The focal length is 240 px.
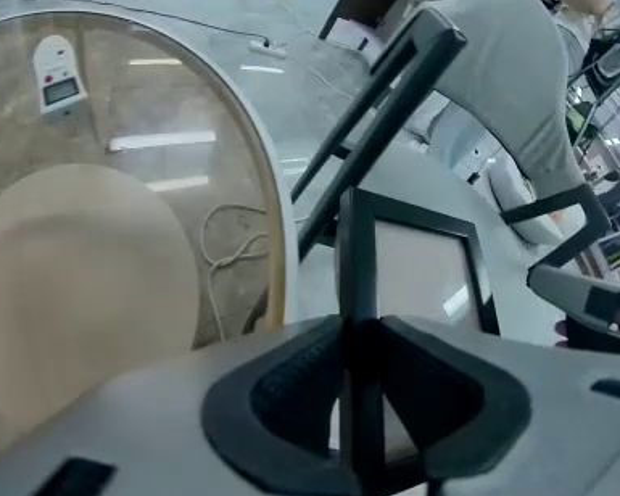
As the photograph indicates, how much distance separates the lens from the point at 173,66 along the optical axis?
0.244 meters

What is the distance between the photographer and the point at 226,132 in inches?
9.41

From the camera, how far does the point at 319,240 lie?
28.4cm

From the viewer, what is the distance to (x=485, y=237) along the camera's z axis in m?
0.357

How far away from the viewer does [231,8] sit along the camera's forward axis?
1.078 metres

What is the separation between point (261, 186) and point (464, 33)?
0.389 metres

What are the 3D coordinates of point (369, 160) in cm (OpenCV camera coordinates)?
(5.1, -7.6, 19.7)

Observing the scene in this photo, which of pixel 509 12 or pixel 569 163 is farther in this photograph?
pixel 569 163

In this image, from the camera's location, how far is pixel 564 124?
0.294 m

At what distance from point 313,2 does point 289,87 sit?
5.576ft

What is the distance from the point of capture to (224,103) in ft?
0.805

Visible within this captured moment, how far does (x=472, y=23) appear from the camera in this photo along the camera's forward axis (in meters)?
0.221

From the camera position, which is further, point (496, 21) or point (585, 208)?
point (585, 208)

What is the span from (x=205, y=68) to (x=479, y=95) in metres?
0.484

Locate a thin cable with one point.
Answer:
[218,264]

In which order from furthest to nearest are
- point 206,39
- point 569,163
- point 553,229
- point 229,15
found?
1. point 553,229
2. point 229,15
3. point 206,39
4. point 569,163

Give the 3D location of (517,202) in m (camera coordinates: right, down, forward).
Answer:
(1.375, -0.257, 1.242)

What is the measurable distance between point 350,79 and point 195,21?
95.1 cm
